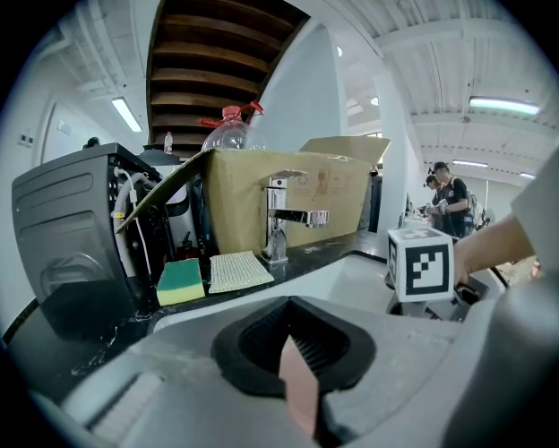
**Where along the depth axis is pixel (179, 277), counting from the camera? Use inches. No need to be exact.**
The depth is 6 inches.

**i need the depth for pixel (202, 222)
Use inches. No need to be exact.**
47 inches, roughly.

**Does pixel (343, 264) lie beyond 5 inches of the camera? (yes/no)**
yes

**Is the distance from the camera to pixel (195, 221) smaller than the distance from the camera to pixel (295, 120)? (yes/no)**
no

**Which of pixel (313, 344) and pixel (183, 313) is the camera farther from?**
It's pixel (183, 313).

**If you stretched a string from pixel (183, 313) straight to pixel (313, 344), how long would it be? Use inches. No need to be exact.**
Close to 7 inches.

